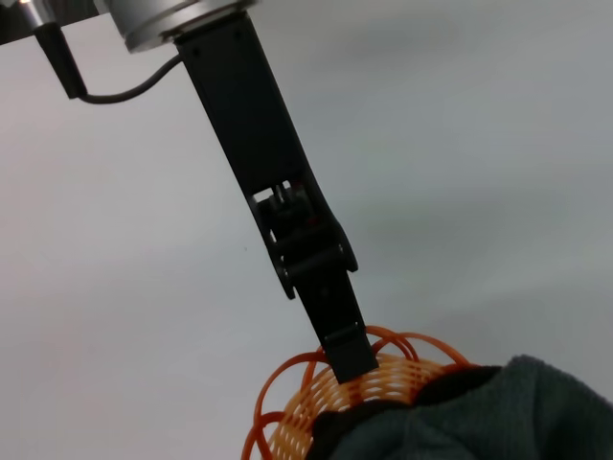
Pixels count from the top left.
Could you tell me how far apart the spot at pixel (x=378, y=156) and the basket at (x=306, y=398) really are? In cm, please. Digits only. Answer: 21.0
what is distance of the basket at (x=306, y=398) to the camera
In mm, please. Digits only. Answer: 208
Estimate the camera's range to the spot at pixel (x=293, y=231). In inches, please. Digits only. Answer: 6.9
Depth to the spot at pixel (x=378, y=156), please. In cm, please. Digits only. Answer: 38.3
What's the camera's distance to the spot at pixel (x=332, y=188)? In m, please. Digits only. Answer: 0.377
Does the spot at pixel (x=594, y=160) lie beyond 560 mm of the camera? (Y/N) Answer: N
